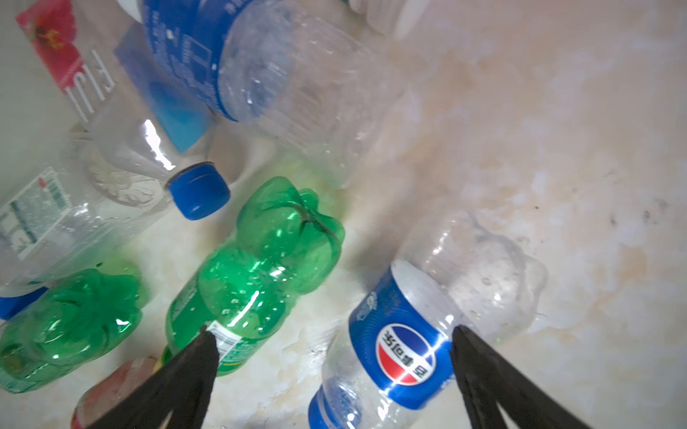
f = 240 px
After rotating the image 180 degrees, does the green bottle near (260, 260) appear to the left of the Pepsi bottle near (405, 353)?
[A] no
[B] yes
A

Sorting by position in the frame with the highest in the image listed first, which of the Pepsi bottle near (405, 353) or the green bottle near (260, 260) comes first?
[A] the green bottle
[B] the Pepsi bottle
A

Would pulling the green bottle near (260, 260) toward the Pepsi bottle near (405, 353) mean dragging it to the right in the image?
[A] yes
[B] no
A

